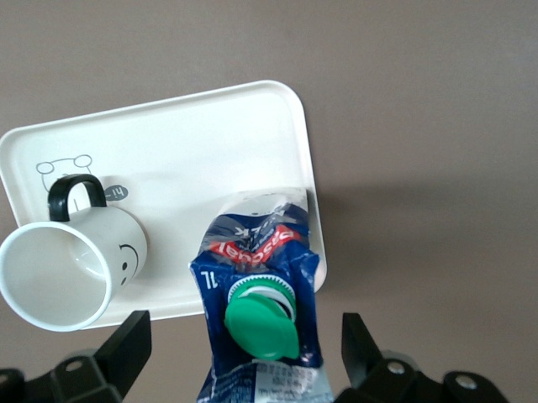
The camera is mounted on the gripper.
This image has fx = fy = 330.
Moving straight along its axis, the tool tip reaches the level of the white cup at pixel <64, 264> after 0.149 meters.
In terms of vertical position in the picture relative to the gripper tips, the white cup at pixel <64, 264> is further up.
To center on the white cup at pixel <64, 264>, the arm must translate left.
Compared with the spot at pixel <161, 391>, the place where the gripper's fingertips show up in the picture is higher.
